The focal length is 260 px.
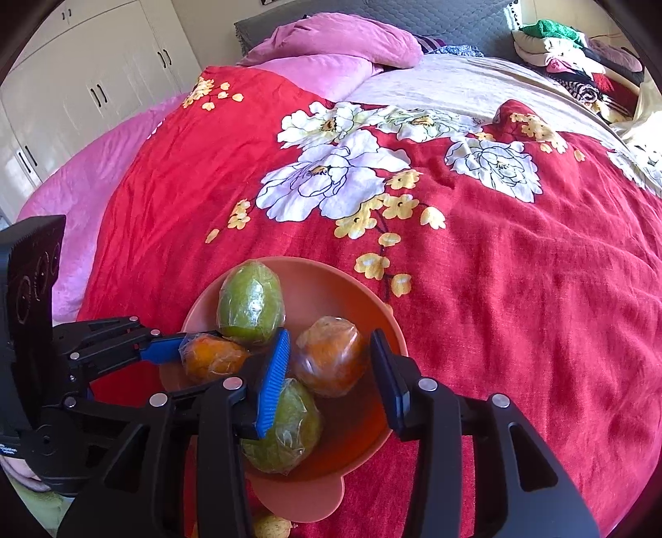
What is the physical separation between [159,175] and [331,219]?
0.832 ft

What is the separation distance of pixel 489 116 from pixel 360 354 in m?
0.448

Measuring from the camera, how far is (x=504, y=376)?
0.102 metres

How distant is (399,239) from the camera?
17.2cm

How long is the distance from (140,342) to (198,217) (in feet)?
0.603

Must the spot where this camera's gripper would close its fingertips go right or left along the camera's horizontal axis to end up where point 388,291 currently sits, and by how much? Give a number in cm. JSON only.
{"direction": "right", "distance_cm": 3.6}

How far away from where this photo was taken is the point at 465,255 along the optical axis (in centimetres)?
14.9

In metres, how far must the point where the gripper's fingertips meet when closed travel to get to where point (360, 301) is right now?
0.029

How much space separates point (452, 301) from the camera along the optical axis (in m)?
0.136

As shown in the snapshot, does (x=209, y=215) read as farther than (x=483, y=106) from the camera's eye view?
No

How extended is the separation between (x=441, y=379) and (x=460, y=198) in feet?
0.450

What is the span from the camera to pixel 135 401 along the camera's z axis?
144 mm

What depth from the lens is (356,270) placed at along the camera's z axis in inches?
6.68

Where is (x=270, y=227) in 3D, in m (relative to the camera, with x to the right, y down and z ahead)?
(-0.049, -0.039, 0.212)

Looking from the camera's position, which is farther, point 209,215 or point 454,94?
point 454,94

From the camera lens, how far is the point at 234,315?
13.7 cm

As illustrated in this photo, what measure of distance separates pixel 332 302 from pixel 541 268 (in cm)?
14.4

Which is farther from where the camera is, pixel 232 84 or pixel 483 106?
pixel 483 106

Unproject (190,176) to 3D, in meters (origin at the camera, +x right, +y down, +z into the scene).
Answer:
(-0.184, -0.129, 0.288)

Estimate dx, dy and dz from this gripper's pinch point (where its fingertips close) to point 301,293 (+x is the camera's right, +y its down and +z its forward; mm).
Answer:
(-18, -24, 31)

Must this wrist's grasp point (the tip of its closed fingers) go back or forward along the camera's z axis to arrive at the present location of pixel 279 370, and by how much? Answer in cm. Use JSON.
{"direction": "back", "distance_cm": 3.1}

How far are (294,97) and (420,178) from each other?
286 mm

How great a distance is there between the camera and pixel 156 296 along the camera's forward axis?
217 mm

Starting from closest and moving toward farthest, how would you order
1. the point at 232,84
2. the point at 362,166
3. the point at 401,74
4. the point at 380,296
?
the point at 380,296 → the point at 362,166 → the point at 232,84 → the point at 401,74

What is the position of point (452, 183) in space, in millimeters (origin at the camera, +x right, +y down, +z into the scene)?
(103, -74, 181)

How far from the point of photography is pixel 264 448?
0.092m

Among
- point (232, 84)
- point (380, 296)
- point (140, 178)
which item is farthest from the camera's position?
point (232, 84)
